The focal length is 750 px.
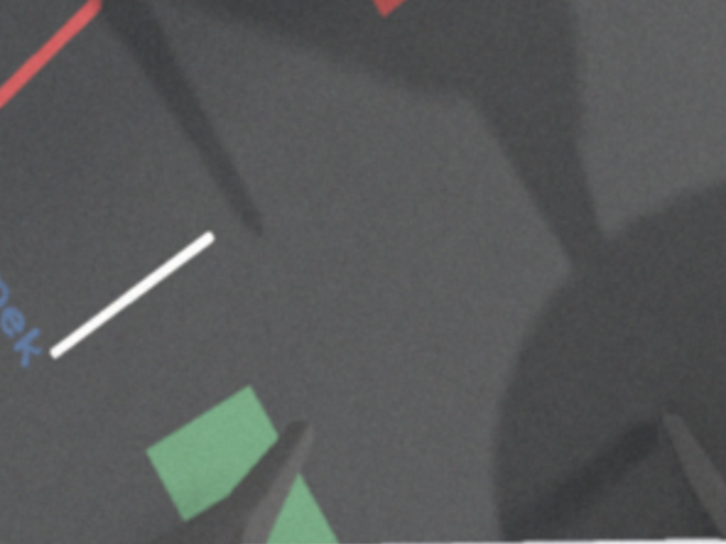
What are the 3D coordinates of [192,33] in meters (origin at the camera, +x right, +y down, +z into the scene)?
(-0.044, -0.065, 0.212)

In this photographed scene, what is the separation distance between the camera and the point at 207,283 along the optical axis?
22.6 centimetres

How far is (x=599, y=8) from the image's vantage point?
0.15 m

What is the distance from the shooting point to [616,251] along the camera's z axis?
0.16m

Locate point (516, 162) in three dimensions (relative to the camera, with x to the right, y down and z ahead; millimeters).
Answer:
(36, -26, 172)

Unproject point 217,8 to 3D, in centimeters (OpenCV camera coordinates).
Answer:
(-3.7, -7.0, 20.7)

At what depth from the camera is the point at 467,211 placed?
7.11 inches

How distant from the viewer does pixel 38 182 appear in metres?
0.25

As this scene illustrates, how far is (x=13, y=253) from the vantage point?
263mm

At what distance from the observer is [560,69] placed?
0.16m

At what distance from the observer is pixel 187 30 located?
0.21m

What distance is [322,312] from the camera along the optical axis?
20.8 cm
